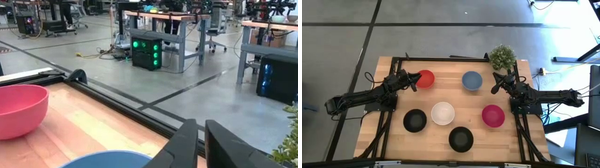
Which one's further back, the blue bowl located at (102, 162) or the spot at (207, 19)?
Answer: spot at (207, 19)
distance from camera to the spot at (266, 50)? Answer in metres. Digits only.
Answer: 2.91
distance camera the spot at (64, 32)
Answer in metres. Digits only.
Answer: 5.53
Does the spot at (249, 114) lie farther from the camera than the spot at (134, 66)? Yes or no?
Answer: no
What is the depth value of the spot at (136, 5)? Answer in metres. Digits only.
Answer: 3.43
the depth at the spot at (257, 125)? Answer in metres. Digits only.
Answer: 2.10
